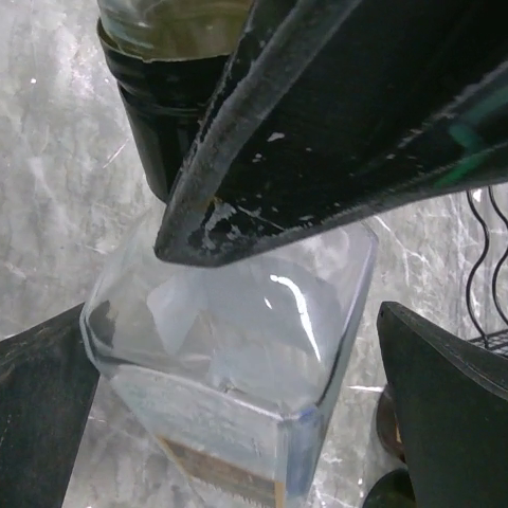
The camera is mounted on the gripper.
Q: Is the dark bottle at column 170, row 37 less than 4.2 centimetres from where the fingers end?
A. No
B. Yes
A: A
